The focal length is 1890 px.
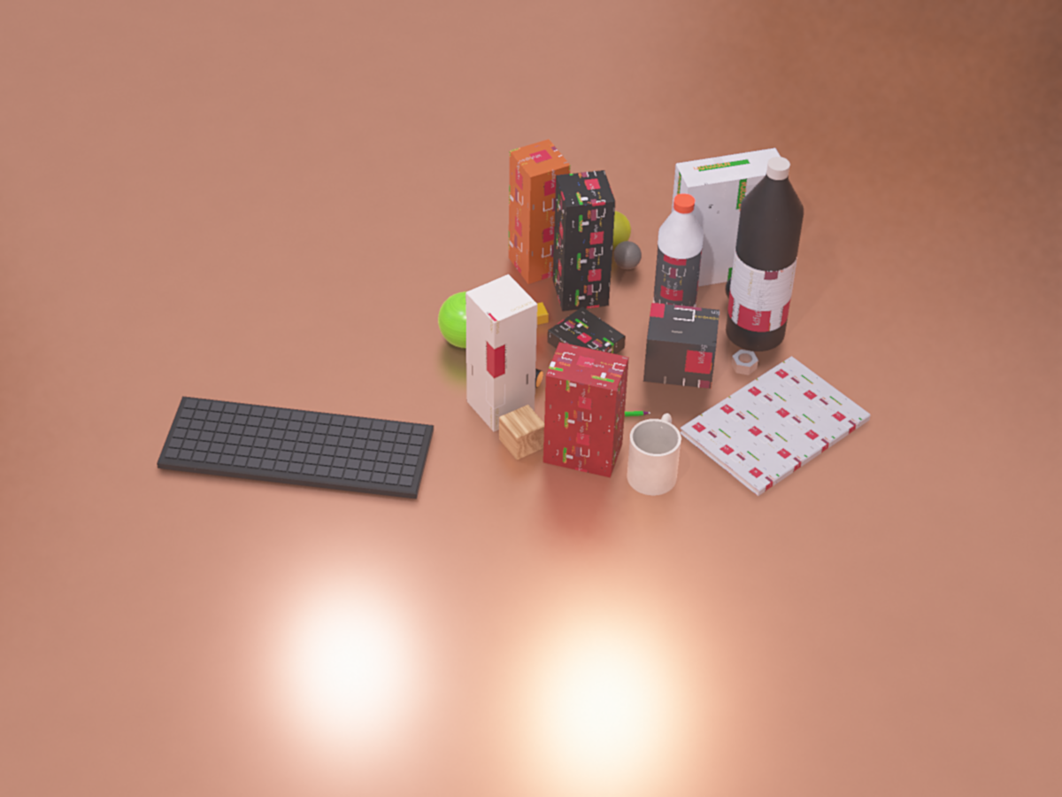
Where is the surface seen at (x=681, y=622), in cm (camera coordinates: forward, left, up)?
(239.7, -19.0, -28.5)

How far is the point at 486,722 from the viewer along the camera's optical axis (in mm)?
2285

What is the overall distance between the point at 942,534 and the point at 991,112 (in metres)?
0.957

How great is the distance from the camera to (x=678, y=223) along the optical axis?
8.802 ft

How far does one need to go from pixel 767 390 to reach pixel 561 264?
35.3cm

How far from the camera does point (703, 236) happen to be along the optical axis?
2711mm

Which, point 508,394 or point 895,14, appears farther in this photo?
point 895,14

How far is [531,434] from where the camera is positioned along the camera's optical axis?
256.9 cm

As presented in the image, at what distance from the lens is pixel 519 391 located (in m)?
2.603

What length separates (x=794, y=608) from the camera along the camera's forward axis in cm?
241.6

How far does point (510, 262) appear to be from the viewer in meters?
2.878

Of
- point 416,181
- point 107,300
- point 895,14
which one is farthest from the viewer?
point 895,14

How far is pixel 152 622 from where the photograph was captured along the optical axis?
7.816ft

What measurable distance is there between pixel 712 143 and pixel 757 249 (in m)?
0.523

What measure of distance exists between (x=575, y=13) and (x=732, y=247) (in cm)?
74.4

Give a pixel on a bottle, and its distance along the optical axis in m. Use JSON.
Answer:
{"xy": [679, 255], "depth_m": 2.704}

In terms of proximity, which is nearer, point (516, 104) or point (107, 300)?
point (107, 300)

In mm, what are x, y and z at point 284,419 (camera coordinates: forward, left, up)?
(2615, 341, -29)
